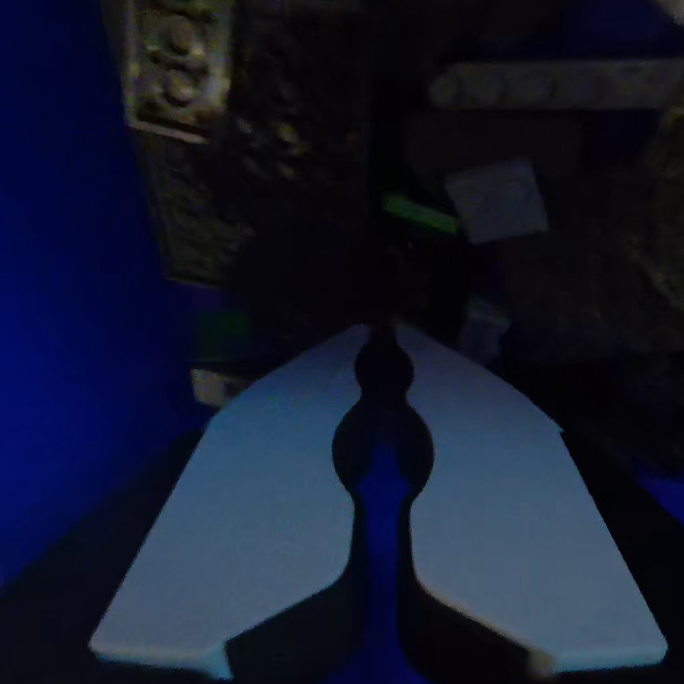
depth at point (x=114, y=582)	7.1 cm
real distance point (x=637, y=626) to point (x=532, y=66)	9.0 cm
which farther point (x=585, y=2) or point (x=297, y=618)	point (x=585, y=2)
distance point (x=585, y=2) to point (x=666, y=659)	10.1 cm
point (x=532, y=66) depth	10.6 cm
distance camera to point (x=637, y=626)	6.2 cm
